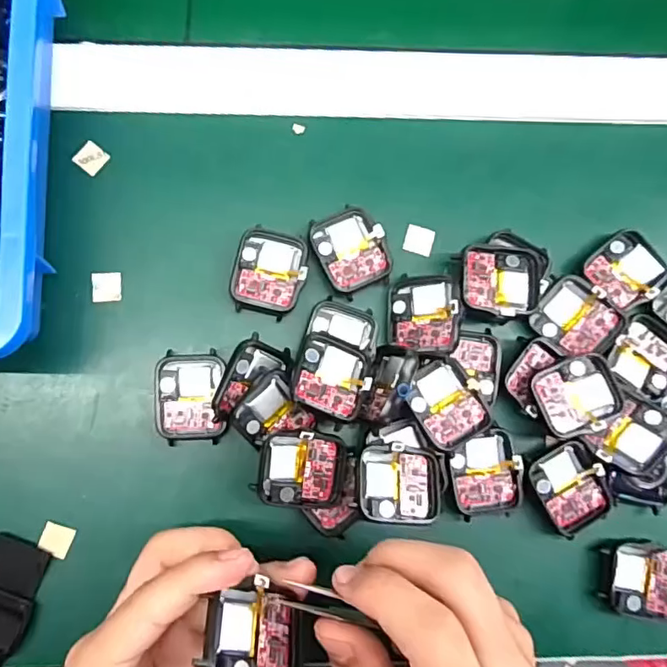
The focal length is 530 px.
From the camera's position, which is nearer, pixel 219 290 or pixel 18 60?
pixel 18 60

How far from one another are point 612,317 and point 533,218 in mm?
71

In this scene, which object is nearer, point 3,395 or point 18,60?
point 18,60

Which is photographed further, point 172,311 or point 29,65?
point 172,311

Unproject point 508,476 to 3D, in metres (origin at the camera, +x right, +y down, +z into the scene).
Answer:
(0.090, 0.076, 0.291)

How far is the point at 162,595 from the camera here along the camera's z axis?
0.189 metres

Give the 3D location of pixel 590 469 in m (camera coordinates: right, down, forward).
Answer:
(0.133, 0.072, 0.298)

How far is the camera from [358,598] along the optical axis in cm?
19.6

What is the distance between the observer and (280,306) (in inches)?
11.24

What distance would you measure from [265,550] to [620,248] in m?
0.256

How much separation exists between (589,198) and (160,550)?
1.007ft

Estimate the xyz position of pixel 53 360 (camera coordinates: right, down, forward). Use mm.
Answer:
(-151, 14, 266)

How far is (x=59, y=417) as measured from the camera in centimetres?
26.3

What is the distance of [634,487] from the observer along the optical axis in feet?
0.999

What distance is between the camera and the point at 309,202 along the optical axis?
0.313 metres

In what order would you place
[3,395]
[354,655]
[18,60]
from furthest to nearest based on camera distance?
[3,395] > [18,60] > [354,655]

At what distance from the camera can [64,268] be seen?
0.271m

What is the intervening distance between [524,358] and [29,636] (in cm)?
29.5

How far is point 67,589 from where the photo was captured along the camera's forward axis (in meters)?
0.252

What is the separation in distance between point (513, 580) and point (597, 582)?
4.2 cm

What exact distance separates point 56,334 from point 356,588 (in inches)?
7.74

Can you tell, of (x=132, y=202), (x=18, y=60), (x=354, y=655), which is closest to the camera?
(x=354, y=655)

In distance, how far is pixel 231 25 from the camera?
0.325m
